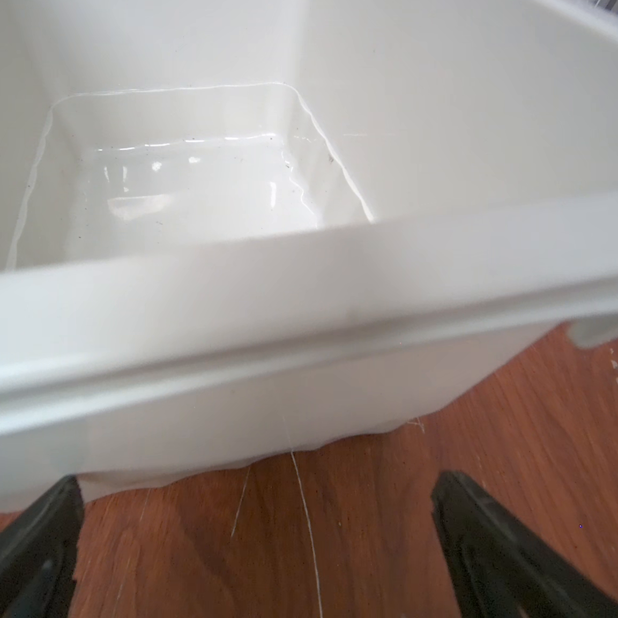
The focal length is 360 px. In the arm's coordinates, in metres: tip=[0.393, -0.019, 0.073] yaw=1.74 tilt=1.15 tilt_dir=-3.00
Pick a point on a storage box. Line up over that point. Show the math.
Storage box: at (190, 164)
Spot straight below the gripper: (262, 532)
Offset right in the picture ≈ -0.059 m
Offset up in the picture ≈ 0.226 m
Picture right, in the arm's axes = (cos(yaw), sin(yaw)) = (cos(1.74), sin(1.74)) = (-0.168, 0.986)
Picture up, in the arm's axes = (-sin(yaw), cos(yaw)) = (-0.986, -0.168)
Move = offset right * picture right + offset up * picture up = -0.059 * (-0.168, 0.986) + 0.226 * (-0.986, -0.168) = (-0.213, -0.096) m
Target = tip + move = (0.393, -0.019) + (-0.213, -0.096) = (0.180, -0.115) m
Length of the move = sqrt((-0.213)^2 + (-0.096)^2) = 0.234 m
Already lined up (within 0.02 m)? 0.234 >= 0.02, so no
